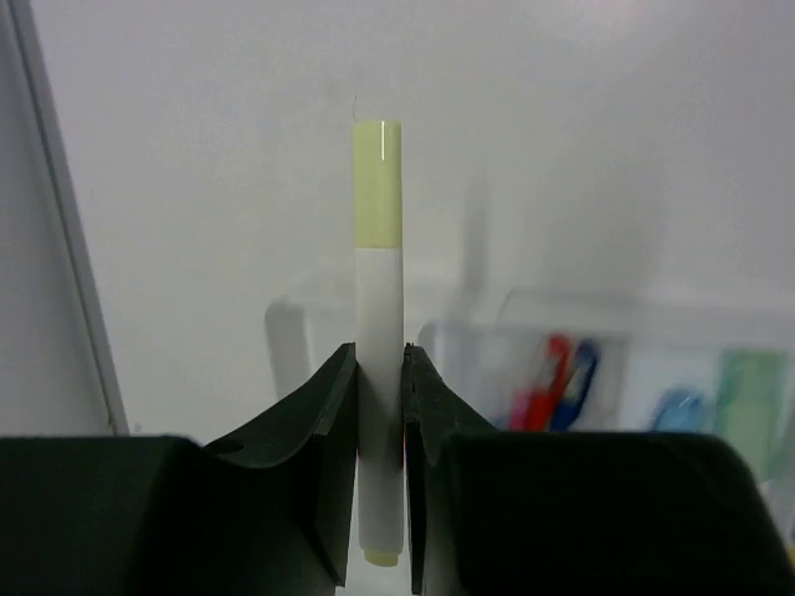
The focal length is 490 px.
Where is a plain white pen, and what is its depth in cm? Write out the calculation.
Location: (377, 137)
Endpoints: (376, 120), (383, 565)
Size in the image = √((383 - 376)² + (565 - 120)²) = 445 px
True size ≈ 11.1 cm
Depth = focal length × true size / size in the image = 490 × 11.1 / 445 = 12.2 cm
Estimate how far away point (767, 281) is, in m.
0.221
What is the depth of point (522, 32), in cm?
22.0
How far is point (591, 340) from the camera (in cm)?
25.3
